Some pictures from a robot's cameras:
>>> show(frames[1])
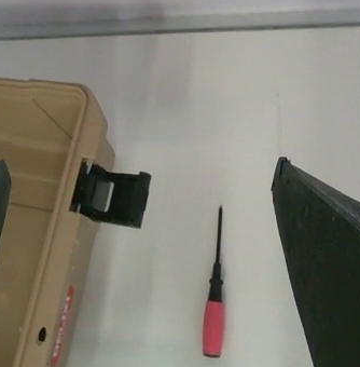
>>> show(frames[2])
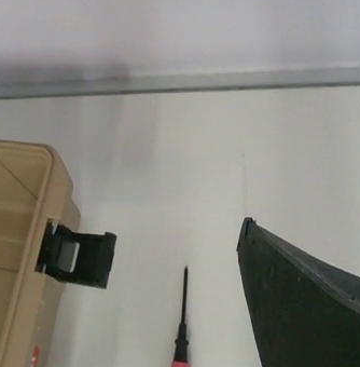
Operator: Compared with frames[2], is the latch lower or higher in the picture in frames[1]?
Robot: Higher
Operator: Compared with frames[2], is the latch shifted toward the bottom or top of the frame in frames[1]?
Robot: Top
